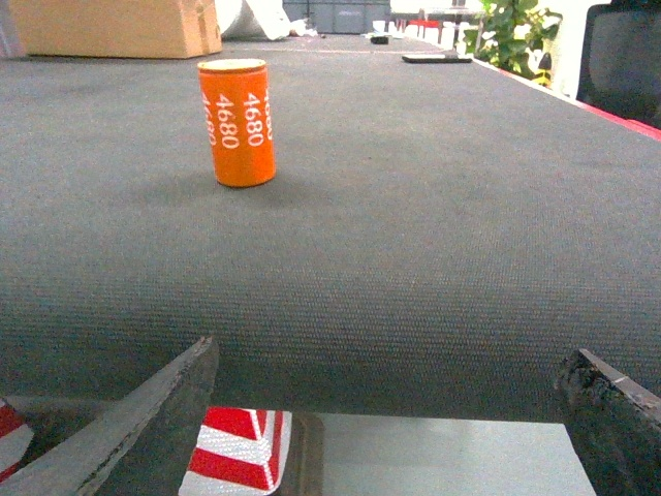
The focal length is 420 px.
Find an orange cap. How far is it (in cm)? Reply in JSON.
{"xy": [237, 122], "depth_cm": 28.4}
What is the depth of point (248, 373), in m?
0.205
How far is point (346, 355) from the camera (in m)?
0.203
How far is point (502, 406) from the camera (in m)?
0.215
